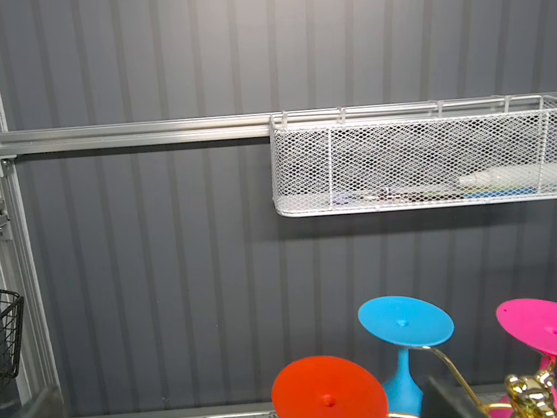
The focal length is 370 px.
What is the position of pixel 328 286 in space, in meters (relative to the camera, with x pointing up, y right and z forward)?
(-0.123, 0.082, 0.657)

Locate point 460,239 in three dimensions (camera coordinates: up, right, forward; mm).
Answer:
(-45, 300, 657)

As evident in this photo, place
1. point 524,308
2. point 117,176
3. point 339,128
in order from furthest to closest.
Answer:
point 117,176, point 339,128, point 524,308

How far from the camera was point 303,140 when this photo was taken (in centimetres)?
46.2

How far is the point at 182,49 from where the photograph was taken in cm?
53.3

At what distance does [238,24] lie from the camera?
531 millimetres

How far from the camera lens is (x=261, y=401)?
705 mm

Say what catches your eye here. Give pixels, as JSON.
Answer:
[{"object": "red glass", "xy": [329, 406]}]

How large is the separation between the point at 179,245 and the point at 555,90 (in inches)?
24.77

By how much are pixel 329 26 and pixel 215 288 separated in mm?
430

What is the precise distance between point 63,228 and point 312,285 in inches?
16.74

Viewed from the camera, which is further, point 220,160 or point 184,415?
point 184,415

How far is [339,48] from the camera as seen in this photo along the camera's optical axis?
55.5cm

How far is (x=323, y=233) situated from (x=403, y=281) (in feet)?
0.53

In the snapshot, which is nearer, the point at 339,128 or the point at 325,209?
the point at 339,128

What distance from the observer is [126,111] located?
547mm

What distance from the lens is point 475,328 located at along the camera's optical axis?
0.71m

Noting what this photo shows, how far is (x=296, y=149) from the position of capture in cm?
46.5
